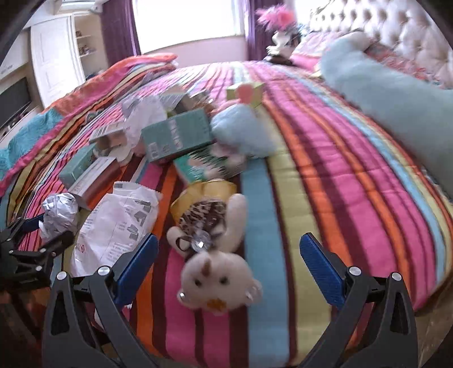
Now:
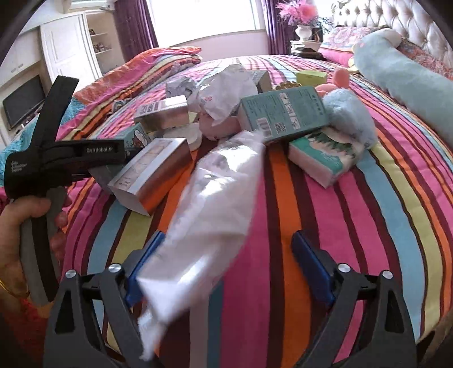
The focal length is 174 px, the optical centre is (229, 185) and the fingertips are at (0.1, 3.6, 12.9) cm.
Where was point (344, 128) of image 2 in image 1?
[224, 143]
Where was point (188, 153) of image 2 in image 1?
[118, 168]
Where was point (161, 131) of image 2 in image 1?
[109, 149]
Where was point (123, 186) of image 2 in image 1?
[76, 191]
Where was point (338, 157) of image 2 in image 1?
[203, 170]
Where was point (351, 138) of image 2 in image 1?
[232, 151]
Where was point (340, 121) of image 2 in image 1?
[217, 137]
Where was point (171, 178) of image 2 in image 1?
[105, 187]
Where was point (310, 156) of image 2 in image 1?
[182, 170]
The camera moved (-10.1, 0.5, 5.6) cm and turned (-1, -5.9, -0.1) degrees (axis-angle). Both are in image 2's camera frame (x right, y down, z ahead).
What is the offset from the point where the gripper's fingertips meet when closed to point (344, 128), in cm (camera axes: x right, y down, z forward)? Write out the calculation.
Same point in image 1: (224, 143)
Lens distortion: too large to triangulate
Depth by eye ≈ 14.0 cm
Right of the camera ≈ 11.5 cm
Down from the camera ≈ -5.7 cm
From the fingertips = (right, down, depth) - fingertips = (11.5, -5.7, 14.0) - (0.1, 3.6, 12.9) = (11.4, -9.3, 1.1) cm
Between the fingers? no
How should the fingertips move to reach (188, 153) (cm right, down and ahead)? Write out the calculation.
Same point in image 1: (118, 168)
Lens distortion: too large to triangulate
Depth by eye ≈ 18.2 cm
Right of the camera ≈ -4.4 cm
Down from the camera ≈ -3.5 cm
From the fingertips = (right, down, depth) - fingertips = (-4.4, -3.5, 18.2) - (0.1, 3.6, 12.9) = (-4.5, -7.1, 5.3) cm
Between the fingers? no
